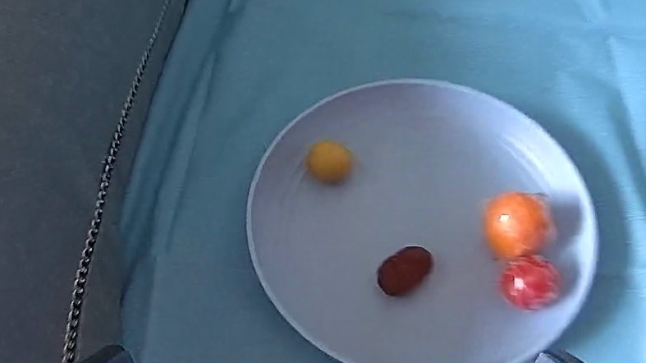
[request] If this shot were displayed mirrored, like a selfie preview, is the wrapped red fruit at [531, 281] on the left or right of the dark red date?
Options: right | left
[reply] left
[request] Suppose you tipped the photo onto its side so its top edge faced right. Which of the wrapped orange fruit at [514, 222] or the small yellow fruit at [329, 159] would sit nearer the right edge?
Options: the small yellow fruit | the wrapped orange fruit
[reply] the small yellow fruit
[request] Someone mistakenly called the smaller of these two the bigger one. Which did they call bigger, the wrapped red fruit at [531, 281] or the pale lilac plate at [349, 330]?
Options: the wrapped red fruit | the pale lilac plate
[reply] the wrapped red fruit
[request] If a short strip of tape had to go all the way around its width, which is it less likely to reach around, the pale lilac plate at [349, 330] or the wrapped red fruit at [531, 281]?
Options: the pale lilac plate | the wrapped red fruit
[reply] the pale lilac plate
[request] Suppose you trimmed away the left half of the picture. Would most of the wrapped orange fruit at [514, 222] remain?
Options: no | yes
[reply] yes
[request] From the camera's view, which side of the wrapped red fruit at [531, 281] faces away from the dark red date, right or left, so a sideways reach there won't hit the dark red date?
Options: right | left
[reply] right
